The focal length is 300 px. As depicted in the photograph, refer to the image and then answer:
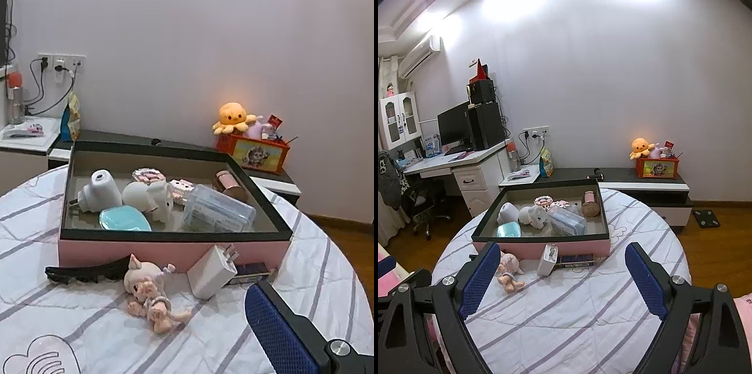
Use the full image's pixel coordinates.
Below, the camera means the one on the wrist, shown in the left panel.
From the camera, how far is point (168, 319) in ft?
0.871

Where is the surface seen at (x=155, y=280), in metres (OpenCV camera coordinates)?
(-0.028, 0.090, 0.281)

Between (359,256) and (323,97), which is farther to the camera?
(359,256)

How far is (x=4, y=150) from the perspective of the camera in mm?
1105

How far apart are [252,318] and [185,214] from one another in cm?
29.8

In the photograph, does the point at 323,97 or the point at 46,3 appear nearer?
the point at 46,3

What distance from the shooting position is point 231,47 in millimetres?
1396

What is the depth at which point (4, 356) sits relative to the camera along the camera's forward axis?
0.189 metres

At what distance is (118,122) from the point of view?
150.7 centimetres

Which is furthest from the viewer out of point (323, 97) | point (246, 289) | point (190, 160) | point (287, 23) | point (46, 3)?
point (323, 97)

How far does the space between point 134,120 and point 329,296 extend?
4.388 ft

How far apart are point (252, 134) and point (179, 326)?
1.258 meters

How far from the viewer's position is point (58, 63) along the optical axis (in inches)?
51.30

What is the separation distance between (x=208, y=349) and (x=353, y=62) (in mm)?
1805

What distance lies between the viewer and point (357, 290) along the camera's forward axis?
0.380 m

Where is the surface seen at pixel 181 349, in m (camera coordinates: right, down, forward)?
(0.001, 0.149, 0.252)

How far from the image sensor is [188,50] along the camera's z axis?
138.1 cm
